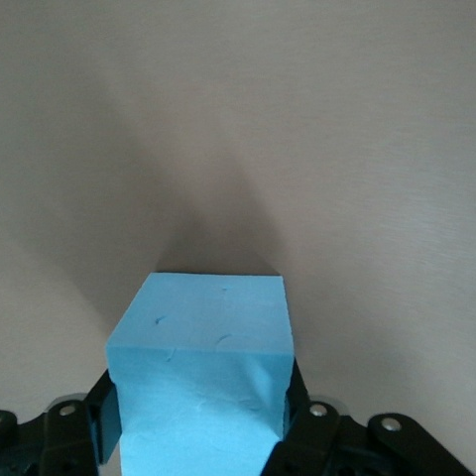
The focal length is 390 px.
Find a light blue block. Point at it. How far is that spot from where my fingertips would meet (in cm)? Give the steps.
Where the fingertips would meet: pixel (205, 387), depth ≈ 16.4 cm
Light blue block: pixel (200, 351), depth ≈ 12.4 cm
Forward = object depth - fingertip depth = 12.4 - 16.4 = -4.0 cm
Right of the fingertips ≈ 0.1 cm
Down from the fingertips ≈ -2.7 cm
Total distance = √(forward² + right² + down²) = √((-4.0)² + 0.1² + (-2.7)²) = 4.8 cm
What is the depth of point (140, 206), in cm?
17.0
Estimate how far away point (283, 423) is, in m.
0.131
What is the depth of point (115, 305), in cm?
18.8
